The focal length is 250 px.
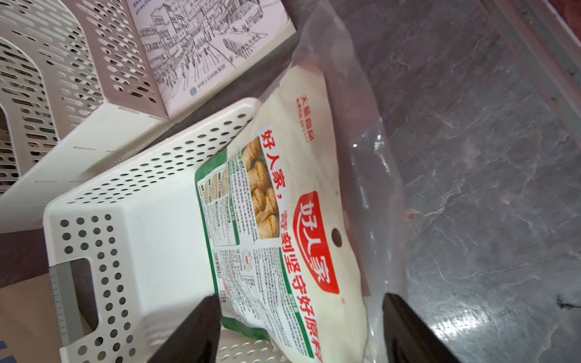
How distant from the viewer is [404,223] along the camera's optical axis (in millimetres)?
233

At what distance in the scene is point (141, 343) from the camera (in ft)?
1.100

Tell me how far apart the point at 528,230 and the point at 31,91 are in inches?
23.71

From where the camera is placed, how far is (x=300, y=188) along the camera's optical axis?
0.478 feet

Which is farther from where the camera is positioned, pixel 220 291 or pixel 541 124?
pixel 220 291

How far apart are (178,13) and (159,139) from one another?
0.155 m

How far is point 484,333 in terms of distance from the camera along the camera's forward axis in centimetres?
21.1

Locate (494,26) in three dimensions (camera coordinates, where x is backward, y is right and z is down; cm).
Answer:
(-20.6, 18.0, -12.7)

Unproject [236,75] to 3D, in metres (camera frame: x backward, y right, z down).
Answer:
(-0.292, -0.064, -0.117)

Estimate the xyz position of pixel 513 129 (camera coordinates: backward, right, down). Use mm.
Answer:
(-201, 188, -41)

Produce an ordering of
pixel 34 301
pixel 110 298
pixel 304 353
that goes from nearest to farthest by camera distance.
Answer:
pixel 304 353, pixel 110 298, pixel 34 301

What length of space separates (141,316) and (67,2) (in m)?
0.357

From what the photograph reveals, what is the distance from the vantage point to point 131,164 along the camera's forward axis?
247mm

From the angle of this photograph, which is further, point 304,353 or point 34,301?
point 34,301

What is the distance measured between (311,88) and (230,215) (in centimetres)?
14.0

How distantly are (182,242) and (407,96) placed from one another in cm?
30.3

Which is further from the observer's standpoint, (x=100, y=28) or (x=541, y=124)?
(x=100, y=28)

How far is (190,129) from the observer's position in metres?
0.219

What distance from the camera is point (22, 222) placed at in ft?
1.292

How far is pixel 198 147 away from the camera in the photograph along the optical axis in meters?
0.253

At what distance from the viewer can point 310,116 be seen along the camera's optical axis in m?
0.126

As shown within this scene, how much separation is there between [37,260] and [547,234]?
2.244 feet

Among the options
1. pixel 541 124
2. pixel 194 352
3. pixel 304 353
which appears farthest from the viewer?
pixel 541 124
